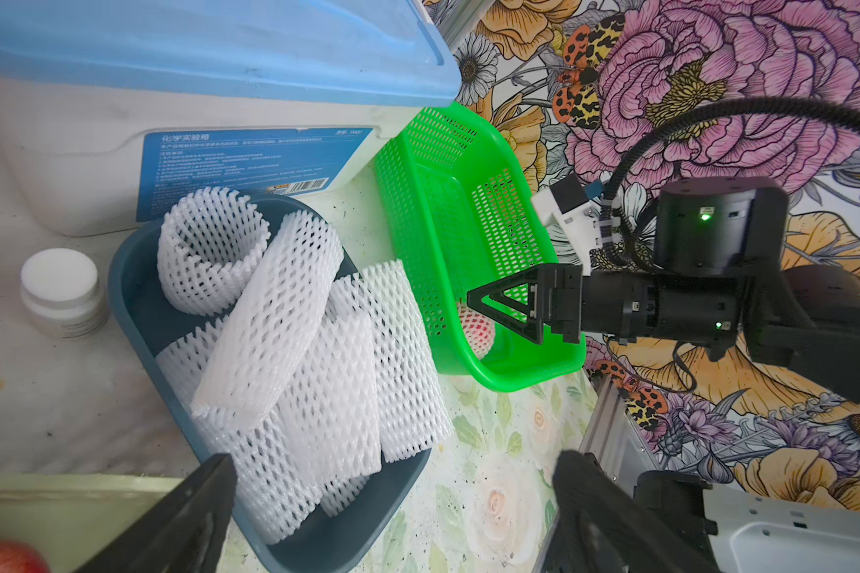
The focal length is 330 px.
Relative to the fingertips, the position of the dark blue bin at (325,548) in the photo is lower.
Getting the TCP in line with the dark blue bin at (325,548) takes 0.049 m to the left and 0.160 m down.
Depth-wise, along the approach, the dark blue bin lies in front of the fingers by 0.062 m.
